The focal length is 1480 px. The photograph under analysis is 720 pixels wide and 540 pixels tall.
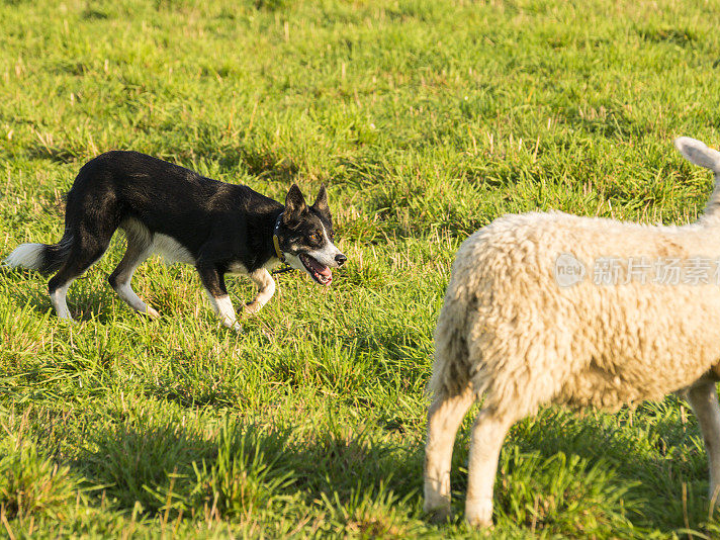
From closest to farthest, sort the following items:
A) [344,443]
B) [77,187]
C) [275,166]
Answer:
[344,443] → [77,187] → [275,166]

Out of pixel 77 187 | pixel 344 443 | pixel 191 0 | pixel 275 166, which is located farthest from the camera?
pixel 191 0

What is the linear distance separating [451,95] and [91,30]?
224 inches

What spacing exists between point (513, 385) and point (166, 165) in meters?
5.65

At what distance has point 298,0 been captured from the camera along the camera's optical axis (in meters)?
20.0

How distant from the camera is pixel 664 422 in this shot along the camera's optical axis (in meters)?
6.70

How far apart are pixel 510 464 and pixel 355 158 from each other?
7.21 meters

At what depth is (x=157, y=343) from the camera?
326 inches

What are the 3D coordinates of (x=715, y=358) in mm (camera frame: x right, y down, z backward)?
(1277, 318, -5311)

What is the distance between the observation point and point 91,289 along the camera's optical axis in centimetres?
989

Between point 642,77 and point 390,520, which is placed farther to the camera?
point 642,77

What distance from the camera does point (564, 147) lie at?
12.4m

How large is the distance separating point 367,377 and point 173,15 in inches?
509

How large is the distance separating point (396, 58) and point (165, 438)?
1062 centimetres

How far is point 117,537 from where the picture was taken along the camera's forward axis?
5.11m

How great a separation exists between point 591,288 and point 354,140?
818 cm

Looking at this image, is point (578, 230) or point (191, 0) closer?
point (578, 230)

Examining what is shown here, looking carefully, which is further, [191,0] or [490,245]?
[191,0]

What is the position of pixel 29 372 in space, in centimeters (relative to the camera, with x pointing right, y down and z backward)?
(-169, 52, -758)

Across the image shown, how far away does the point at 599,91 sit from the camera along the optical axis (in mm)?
14040

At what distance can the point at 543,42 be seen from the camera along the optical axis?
16.3 m

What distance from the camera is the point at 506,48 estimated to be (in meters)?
16.2

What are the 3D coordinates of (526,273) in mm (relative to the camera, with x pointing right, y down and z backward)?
(574, 12, -5112)
